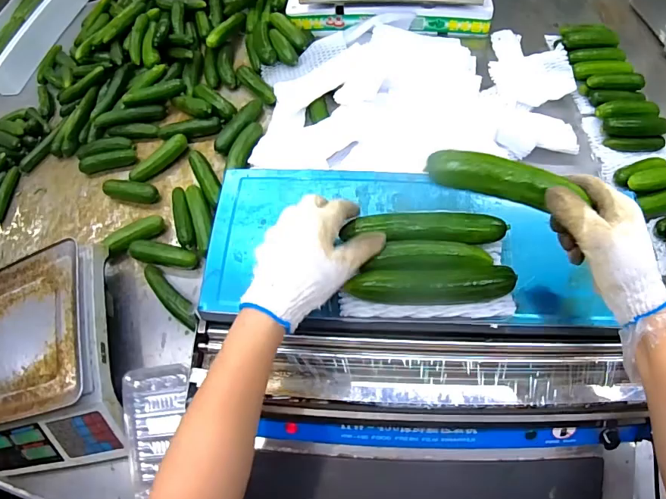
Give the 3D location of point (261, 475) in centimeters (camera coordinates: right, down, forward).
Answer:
(-8.5, 23.5, 45.0)

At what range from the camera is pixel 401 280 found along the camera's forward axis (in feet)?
1.335

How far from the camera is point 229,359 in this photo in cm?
33.8

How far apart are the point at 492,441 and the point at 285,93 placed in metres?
0.618

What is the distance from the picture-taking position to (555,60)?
704 mm

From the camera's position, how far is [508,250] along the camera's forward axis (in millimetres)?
442

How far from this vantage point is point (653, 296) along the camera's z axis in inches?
11.63

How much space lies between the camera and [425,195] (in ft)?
1.628

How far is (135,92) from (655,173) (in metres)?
0.912

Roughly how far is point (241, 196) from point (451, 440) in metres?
0.347

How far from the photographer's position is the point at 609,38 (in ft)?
2.389

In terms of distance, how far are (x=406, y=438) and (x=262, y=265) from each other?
0.748 ft

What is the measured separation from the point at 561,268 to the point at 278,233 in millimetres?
284

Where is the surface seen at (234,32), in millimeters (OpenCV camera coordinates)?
(-215, -438, 863)

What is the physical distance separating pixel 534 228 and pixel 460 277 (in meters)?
0.113

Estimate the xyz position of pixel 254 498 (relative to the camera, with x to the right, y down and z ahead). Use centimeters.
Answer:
(-9.4, 26.1, 44.1)

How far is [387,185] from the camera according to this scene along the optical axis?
50.4 cm

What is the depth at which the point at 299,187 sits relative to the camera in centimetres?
51.4
